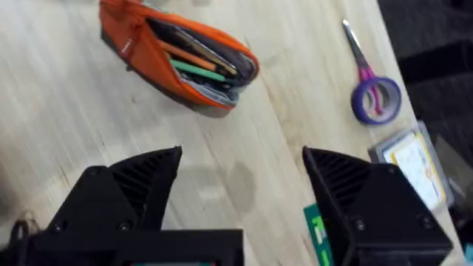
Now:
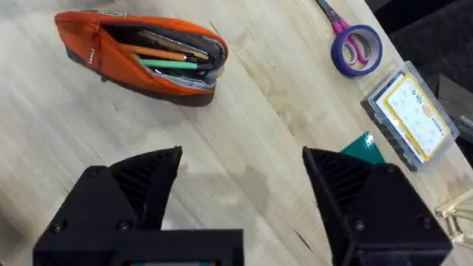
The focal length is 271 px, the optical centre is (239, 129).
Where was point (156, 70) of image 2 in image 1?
[183, 73]
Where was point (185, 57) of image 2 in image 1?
[215, 67]
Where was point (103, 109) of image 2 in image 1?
[120, 98]
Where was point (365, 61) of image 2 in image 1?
[382, 112]
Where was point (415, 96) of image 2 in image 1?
[421, 157]
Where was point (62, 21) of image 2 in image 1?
[107, 4]
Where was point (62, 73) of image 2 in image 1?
[89, 52]
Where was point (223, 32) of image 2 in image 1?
[256, 51]
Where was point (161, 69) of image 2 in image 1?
[188, 74]
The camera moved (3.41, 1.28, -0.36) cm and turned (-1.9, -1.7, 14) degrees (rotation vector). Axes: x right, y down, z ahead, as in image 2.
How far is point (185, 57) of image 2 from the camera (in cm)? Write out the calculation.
Same point in image 1: (215, 67)
Lens distortion: small
Without the rotation = (215, 67) rotated by (1.9, 1.7, -14) degrees = (207, 64)
Disparity in x = 207 - 185 = 22 px
Pixels from centre = 207 - 239 = -32 px
Depth = (focal length * move right - pixels from centre * move ahead) / disparity = (271 * 3.41 - (-32) * (-0.36)) / 22 = (924.11 - 11.52) / 22 = 912.59 / 22 = 41.5 cm
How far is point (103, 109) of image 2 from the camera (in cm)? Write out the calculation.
Same point in image 1: (120, 98)
Lens distortion: small
Without the rotation = (120, 98) rotated by (1.9, 1.7, -14) degrees = (124, 118)
Disparity in x = 124 - 103 = 21 px
Pixels from centre = 124 - 239 = -115 px
Depth = (focal length * move right - pixels from centre * move ahead) / disparity = (271 * 3.41 - (-115) * (-0.36)) / 21 = (924.11 - 41.4) / 21 = 882.71 / 21 = 42.0 cm
